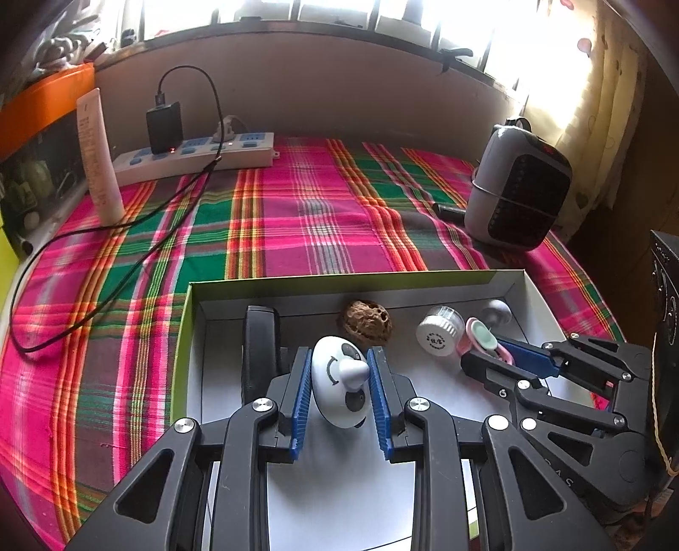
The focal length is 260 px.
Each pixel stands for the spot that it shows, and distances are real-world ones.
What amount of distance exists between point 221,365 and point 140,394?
0.184 feet

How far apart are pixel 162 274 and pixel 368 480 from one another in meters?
0.190

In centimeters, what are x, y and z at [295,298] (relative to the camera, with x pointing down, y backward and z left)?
(0.6, -14.6, 2.5)

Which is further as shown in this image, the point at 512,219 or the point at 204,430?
the point at 512,219

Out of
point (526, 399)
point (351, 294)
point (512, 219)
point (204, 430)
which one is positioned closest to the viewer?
point (204, 430)

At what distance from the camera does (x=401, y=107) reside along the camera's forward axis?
1.348ft

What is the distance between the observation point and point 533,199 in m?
0.196

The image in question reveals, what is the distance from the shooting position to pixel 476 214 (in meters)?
0.229

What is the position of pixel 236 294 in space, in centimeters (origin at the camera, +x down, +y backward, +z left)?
(0.4, -13.4, 5.6)

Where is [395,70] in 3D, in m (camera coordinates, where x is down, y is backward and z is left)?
(-0.405, -0.353, -0.104)

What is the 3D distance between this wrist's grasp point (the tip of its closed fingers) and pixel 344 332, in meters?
0.017

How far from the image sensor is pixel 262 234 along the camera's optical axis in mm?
205

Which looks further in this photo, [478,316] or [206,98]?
[206,98]

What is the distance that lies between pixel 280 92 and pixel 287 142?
0.110 m

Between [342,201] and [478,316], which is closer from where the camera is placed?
[478,316]

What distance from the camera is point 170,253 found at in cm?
17.9

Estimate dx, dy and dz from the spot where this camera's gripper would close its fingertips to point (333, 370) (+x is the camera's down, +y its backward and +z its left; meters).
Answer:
(0.001, 0.021, 0.002)

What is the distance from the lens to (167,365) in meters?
0.124

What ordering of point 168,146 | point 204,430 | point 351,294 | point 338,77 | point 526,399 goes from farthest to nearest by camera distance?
point 338,77
point 168,146
point 351,294
point 526,399
point 204,430

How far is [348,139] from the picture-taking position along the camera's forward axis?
40.9cm

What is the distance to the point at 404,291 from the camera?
162 mm

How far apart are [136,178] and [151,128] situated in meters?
0.069

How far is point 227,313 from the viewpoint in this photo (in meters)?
0.144

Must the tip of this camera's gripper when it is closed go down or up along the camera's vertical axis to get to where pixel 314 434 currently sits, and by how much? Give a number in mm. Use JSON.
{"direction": "down", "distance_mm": 39}

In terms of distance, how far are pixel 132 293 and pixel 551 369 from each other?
288 millimetres

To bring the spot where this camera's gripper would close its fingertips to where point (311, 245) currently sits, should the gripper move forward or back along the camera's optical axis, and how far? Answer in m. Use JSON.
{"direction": "forward", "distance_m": 0.072}

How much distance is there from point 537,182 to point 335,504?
295 millimetres
